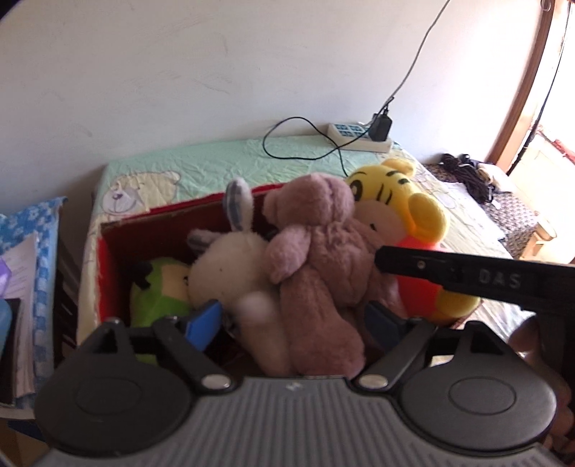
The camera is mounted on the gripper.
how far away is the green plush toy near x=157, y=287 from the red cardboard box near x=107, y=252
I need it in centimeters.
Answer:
It comes to 6 centimeters.
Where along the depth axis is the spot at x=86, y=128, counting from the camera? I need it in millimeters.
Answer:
That's 384 millimeters.
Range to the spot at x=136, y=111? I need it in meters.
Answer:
0.42 meters from the camera.
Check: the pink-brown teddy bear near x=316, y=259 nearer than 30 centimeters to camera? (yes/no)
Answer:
yes
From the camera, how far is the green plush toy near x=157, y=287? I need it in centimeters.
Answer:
Around 19 centimeters.
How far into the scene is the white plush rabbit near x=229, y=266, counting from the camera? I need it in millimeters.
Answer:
Close to 179 millimeters.
